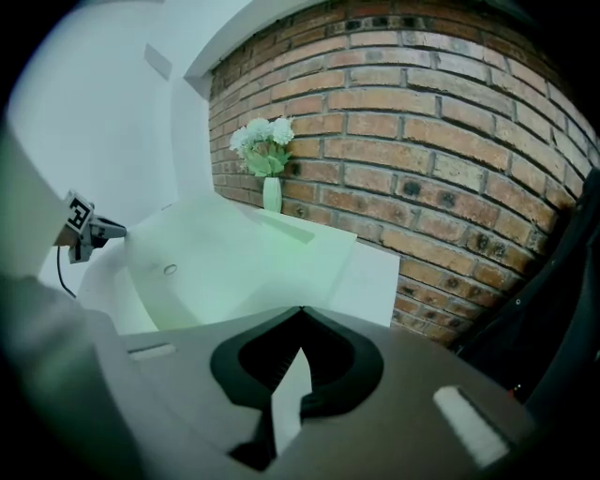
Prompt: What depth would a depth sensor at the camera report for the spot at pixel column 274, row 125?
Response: Roughly 28.1 cm

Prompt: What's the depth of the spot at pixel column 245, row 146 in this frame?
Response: Roughly 31.5 cm

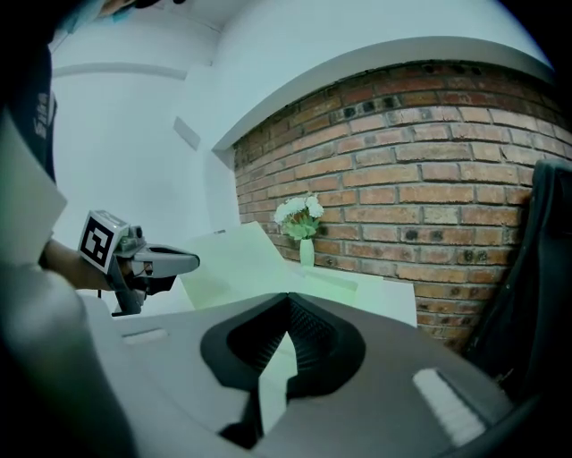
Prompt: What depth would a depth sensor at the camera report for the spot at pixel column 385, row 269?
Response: Roughly 37.2 cm

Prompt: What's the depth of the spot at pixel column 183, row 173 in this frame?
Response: Roughly 68.1 cm

